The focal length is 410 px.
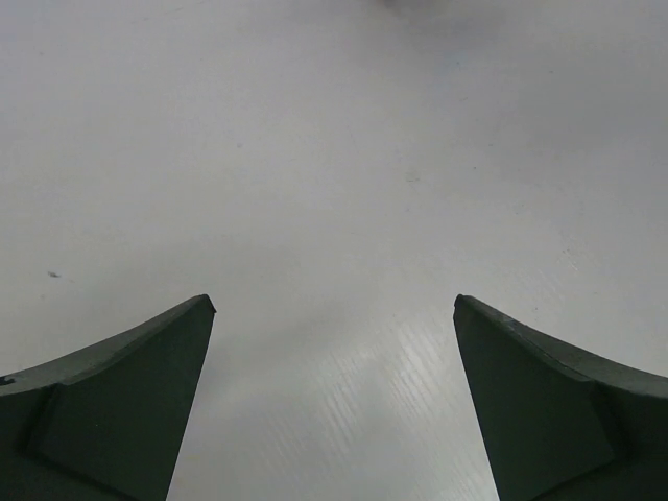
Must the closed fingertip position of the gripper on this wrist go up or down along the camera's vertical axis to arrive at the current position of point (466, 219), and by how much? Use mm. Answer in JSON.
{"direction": "up", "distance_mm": 41}

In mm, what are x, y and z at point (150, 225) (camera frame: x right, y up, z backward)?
(-112, 19, -246)

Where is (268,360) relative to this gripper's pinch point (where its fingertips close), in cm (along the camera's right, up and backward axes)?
(-3.5, -3.9, -7.3)

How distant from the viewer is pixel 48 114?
0.27 meters

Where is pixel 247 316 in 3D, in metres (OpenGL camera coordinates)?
(-0.050, -0.034, -0.231)

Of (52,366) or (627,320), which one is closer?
(52,366)

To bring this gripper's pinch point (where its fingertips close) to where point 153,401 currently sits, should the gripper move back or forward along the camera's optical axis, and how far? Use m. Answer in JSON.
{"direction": "back", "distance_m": 0.046}

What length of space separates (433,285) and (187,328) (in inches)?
6.32

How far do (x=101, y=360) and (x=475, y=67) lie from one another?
331mm

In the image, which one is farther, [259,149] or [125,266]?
[259,149]

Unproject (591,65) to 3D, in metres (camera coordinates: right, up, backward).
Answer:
(0.210, 0.158, -0.334)

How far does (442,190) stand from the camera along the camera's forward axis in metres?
0.27

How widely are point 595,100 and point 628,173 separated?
68 millimetres

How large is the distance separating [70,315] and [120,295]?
0.03 meters

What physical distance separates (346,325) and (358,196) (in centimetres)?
8.5

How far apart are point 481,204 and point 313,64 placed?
161 mm

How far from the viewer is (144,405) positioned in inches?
3.90

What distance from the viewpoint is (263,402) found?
0.704 feet

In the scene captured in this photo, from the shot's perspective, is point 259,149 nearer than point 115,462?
No

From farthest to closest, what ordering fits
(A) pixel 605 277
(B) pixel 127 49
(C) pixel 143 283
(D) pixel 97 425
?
(B) pixel 127 49 → (A) pixel 605 277 → (C) pixel 143 283 → (D) pixel 97 425

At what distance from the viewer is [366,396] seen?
22.0 cm

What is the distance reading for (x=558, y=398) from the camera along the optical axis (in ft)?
0.26

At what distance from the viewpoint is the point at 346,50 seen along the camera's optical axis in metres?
0.31

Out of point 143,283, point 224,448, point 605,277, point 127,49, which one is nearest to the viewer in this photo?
point 224,448

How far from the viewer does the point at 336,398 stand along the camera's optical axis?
218 mm

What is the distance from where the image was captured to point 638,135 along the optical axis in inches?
12.18

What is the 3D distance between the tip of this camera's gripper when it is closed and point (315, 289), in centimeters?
9.1
